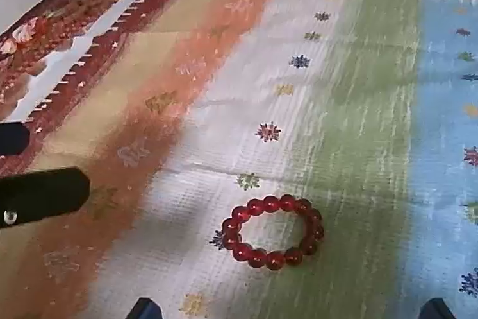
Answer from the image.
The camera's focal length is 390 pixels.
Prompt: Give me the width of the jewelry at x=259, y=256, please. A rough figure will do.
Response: 0.08 m

